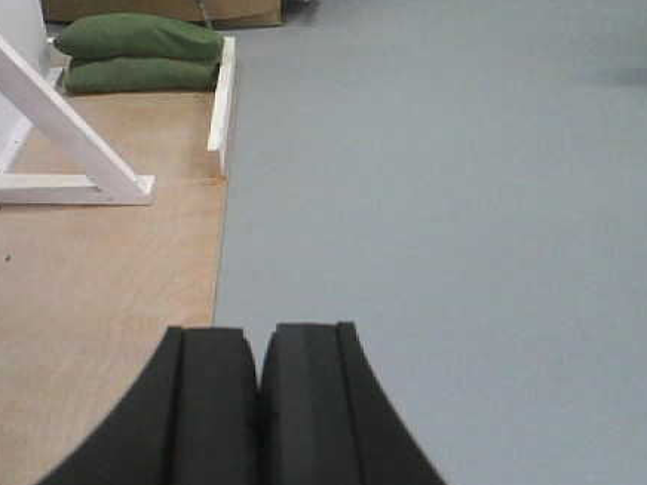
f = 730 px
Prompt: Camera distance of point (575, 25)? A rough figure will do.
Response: 100 inches

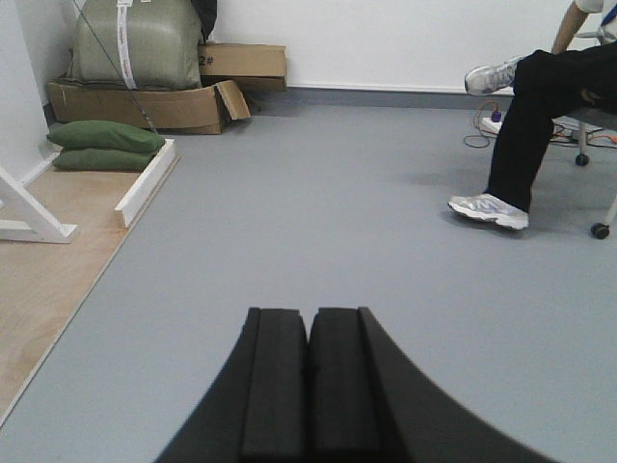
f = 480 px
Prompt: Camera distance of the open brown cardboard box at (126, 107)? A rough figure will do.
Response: 99 inches

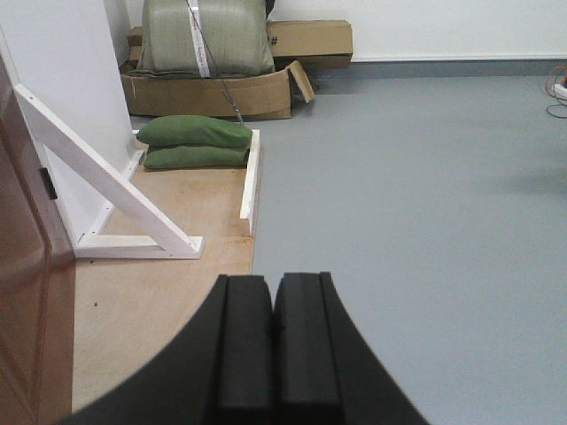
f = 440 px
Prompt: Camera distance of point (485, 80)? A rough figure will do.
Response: 106 inches

